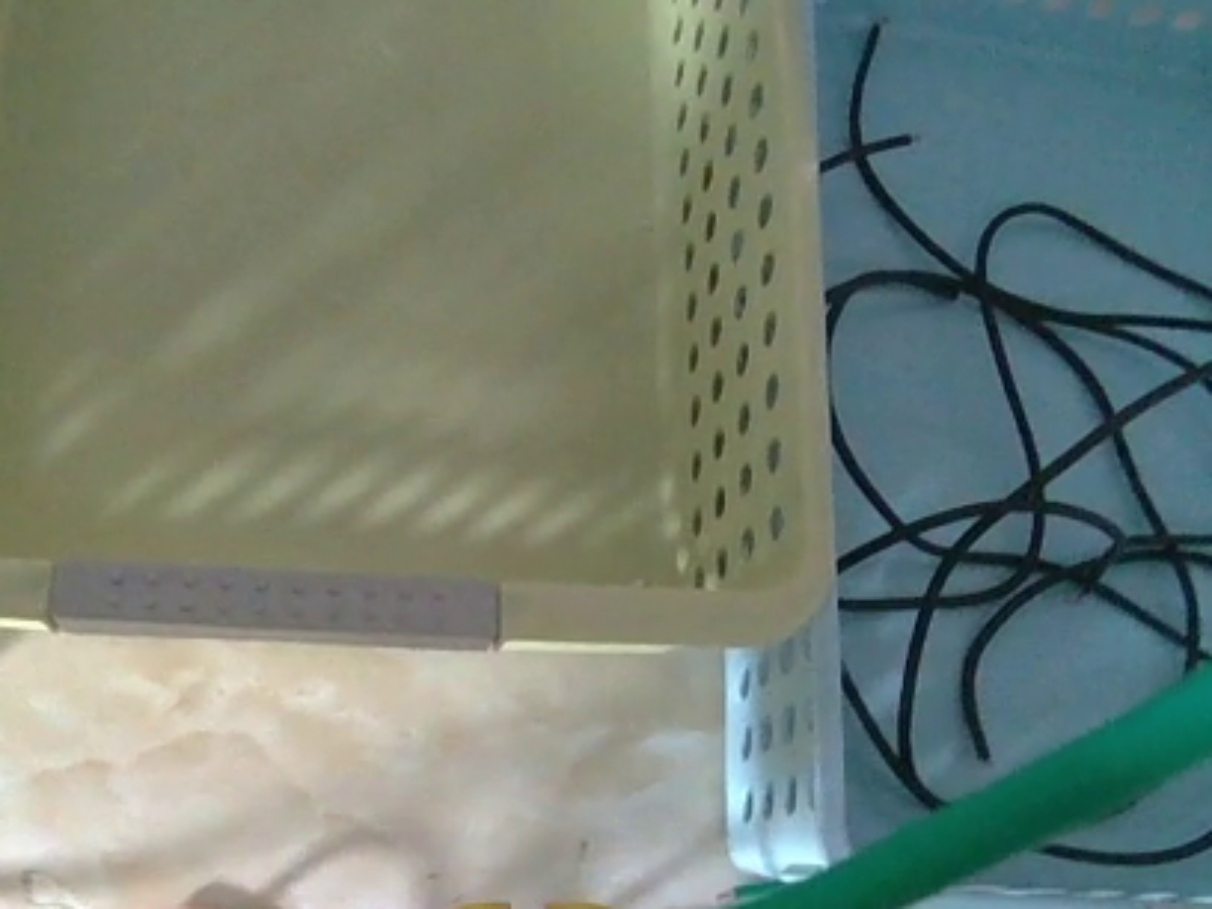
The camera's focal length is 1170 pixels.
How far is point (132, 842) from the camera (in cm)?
27.2
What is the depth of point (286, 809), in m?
0.279
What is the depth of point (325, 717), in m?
0.287
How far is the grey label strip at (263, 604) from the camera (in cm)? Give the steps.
True size ≈ 7.8 cm
Opposite edges: (51, 595), (496, 615)
Apparent size = √((496 - 51)² + (615 - 595)²) = 445 px
Depth = focal length · true size / apparent size = 1170 · 7.8 / 445 = 20.5 cm
